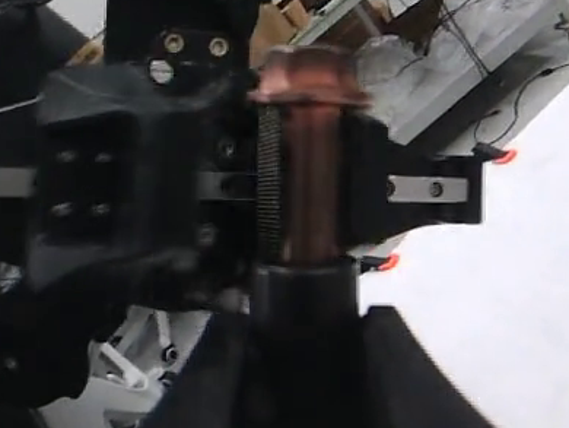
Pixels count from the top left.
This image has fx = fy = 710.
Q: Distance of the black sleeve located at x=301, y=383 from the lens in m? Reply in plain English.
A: Looks like 0.11 m.
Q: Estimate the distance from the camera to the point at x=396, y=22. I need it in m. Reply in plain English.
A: 2.89 m, roughly.
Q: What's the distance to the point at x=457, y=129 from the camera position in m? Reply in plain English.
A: Its depth is about 2.67 m.
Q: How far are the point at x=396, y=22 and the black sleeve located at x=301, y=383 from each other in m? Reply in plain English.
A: 2.94 m
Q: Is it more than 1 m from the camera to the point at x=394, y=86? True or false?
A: true
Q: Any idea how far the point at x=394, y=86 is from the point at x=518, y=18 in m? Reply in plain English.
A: Roughly 0.53 m in a straight line.
